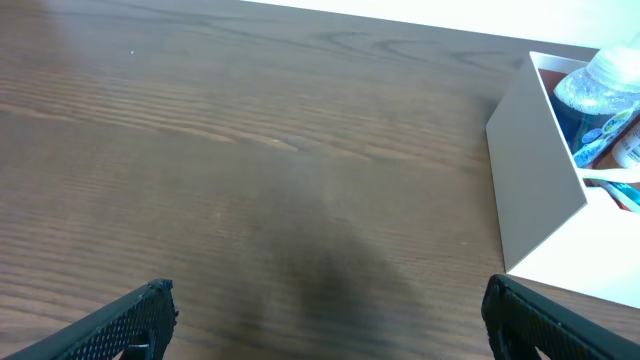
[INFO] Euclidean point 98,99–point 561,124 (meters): 0.437
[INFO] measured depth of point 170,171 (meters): 0.284
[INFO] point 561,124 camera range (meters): 0.256
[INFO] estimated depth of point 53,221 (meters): 0.241
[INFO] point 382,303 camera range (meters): 0.224
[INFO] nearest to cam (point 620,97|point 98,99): point 620,97
